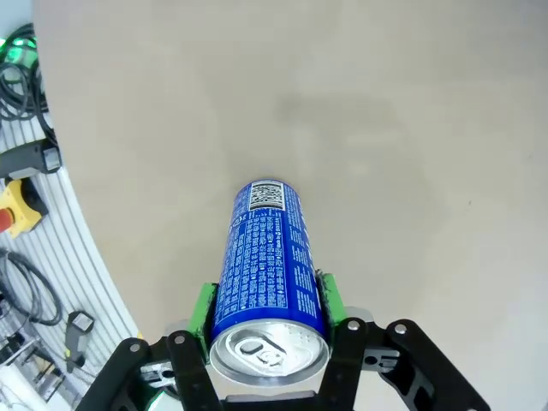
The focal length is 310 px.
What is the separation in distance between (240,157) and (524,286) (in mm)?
306

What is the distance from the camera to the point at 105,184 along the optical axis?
0.820 feet

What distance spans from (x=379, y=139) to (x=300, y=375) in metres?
0.165

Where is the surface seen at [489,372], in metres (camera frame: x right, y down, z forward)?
(0.270, 0.200, 0.279)

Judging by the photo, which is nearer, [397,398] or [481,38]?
[481,38]

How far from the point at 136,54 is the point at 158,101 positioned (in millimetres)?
45

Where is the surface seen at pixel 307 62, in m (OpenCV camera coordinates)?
(0.024, -0.104, 0.197)

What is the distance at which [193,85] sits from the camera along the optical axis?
21.2cm

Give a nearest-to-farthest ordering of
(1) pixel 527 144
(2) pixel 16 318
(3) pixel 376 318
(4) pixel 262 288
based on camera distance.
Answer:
(4) pixel 262 288, (1) pixel 527 144, (3) pixel 376 318, (2) pixel 16 318

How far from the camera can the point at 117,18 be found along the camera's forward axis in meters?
0.196

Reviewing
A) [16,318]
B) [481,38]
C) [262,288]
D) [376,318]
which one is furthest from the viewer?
[16,318]

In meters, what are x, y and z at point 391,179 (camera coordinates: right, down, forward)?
(0.089, -0.024, 0.219)

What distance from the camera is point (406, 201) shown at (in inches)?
8.79

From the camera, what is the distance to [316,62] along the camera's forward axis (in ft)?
0.645

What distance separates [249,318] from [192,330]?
1.01 inches

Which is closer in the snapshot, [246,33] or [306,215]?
[246,33]

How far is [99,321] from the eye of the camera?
0.506 meters

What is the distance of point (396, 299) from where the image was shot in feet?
0.836

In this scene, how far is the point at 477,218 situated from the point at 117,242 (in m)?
0.325

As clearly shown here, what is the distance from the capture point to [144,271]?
0.912ft

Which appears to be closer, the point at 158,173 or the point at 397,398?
the point at 158,173

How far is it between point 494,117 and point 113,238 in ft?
1.148

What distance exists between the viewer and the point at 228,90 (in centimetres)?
21.1
